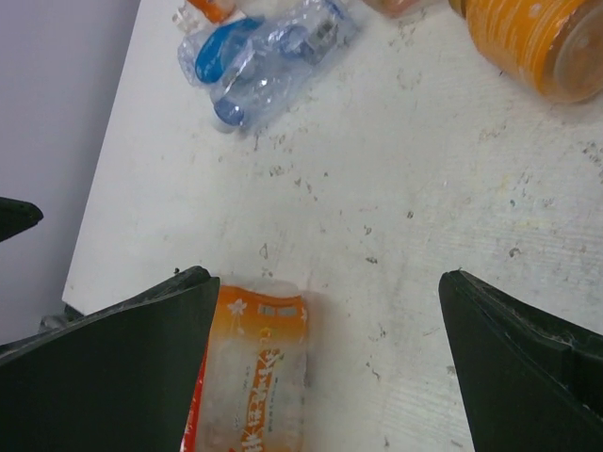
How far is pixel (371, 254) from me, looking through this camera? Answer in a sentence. That's 307 mm.
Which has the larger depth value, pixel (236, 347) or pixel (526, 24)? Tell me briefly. Farther: pixel (236, 347)
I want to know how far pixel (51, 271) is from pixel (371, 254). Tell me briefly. Around 642 mm, point to point.
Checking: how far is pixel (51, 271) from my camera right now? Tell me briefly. 731 mm.
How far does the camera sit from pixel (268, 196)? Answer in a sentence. Its depth is about 403 mm.
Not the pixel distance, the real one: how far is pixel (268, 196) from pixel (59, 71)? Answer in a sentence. The distance is about 538 mm.
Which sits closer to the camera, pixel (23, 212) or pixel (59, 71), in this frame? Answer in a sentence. Pixel (23, 212) is nearer the lens.
